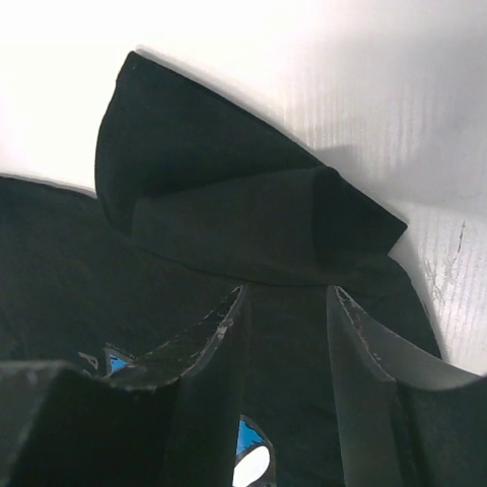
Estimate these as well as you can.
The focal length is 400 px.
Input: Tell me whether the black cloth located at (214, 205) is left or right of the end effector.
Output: left
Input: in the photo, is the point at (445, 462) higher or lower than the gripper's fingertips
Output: lower
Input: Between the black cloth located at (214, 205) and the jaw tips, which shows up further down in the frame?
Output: the jaw tips
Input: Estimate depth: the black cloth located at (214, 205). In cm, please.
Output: 22.3
